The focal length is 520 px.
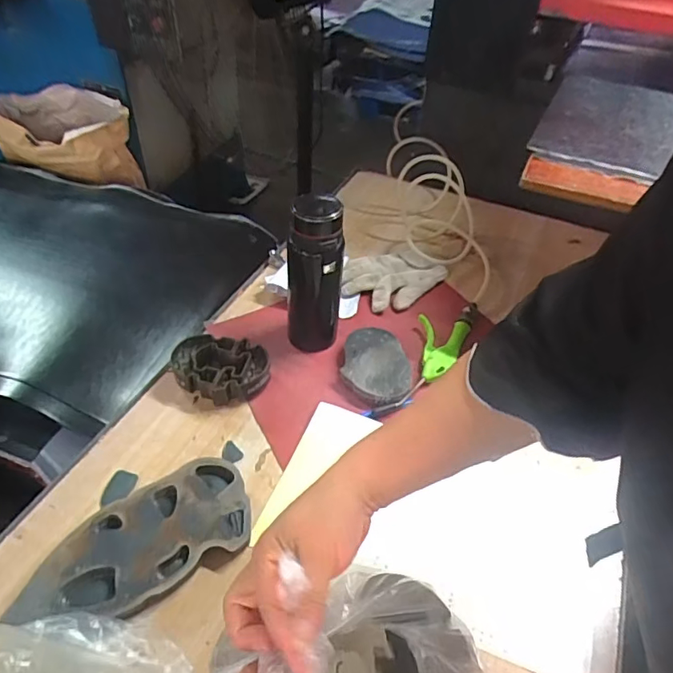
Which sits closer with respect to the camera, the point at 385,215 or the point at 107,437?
the point at 107,437

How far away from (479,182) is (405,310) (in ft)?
1.38

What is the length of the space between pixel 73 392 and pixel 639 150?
3.034 feet

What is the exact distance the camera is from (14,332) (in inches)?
36.53

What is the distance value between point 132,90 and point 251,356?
148.7cm

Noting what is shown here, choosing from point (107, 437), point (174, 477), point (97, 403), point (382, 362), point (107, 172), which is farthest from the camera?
point (107, 172)

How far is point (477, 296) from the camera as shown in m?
0.88

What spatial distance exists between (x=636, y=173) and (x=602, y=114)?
19.3 centimetres

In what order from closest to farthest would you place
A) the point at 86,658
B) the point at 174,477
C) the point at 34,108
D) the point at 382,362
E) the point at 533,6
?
the point at 86,658 → the point at 174,477 → the point at 382,362 → the point at 533,6 → the point at 34,108

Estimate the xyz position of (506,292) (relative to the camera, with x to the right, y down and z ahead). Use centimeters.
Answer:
(29.7, -7.8, 91.3)

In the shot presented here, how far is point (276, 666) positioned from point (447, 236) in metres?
0.84

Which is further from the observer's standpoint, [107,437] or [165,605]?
[107,437]

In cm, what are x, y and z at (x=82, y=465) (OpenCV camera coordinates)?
(-30.4, 15.5, 62.5)

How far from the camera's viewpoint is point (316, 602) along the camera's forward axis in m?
0.32

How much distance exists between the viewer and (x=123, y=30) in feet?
5.19

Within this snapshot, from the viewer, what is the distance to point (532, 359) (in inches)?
14.44

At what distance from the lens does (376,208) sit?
3.553 ft

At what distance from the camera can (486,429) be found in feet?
1.26

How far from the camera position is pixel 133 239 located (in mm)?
1146

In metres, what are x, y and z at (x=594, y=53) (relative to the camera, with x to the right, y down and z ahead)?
(0.527, -0.578, 1.068)

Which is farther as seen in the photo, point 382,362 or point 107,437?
point 382,362

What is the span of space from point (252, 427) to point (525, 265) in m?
0.61

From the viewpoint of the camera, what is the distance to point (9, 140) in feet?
4.92
